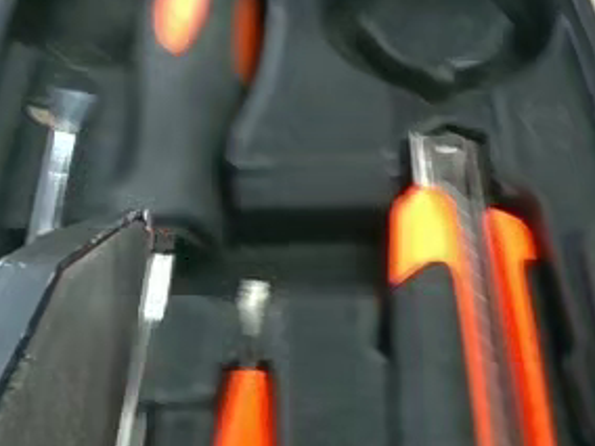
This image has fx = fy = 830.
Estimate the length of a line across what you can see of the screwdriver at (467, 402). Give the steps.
Physical size ≈ 2.6 cm
Edges: (400, 409), (548, 395)
Size in the image = √((548 − 400)² + (409 − 395)²) = 149 px
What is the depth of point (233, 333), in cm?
15.1
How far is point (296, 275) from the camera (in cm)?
16.6
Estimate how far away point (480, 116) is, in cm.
18.3
